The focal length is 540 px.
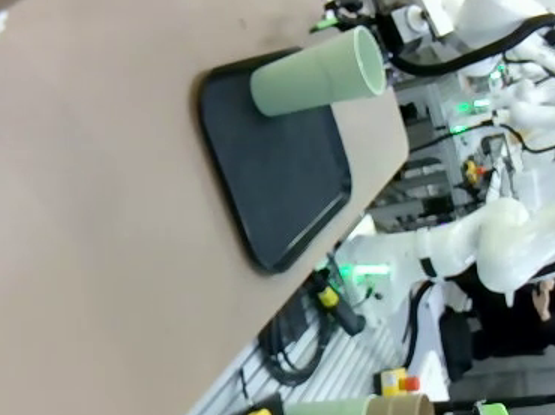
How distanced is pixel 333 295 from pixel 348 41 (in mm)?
543

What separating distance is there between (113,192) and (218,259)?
6.16 inches

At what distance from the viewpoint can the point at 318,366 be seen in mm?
1018

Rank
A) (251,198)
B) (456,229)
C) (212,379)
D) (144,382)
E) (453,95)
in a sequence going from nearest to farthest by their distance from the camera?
(144,382) → (212,379) → (251,198) → (456,229) → (453,95)

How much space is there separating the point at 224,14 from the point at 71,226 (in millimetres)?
379

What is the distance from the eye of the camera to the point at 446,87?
2.722 meters

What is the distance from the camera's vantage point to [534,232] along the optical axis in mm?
958

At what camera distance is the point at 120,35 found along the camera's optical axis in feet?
1.694

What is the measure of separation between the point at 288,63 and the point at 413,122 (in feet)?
7.754

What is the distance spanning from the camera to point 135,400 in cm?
45.5

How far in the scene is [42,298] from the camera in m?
0.397

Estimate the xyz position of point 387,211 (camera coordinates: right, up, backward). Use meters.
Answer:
(0.539, -0.020, -2.642)

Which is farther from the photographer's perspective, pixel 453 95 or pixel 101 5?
pixel 453 95

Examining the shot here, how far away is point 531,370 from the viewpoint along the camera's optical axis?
3.994m

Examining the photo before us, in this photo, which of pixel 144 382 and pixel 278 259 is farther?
pixel 278 259

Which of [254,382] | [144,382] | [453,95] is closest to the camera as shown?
[144,382]

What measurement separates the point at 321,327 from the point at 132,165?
25.38 inches

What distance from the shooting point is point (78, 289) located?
42.8 cm

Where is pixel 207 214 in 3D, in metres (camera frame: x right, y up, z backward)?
(-0.076, -0.008, -0.591)

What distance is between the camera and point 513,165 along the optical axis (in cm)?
312.0

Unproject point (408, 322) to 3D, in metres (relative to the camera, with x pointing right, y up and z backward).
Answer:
(0.349, -0.307, -1.406)

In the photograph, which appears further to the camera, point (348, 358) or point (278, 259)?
point (348, 358)

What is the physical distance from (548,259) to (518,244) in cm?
6.7
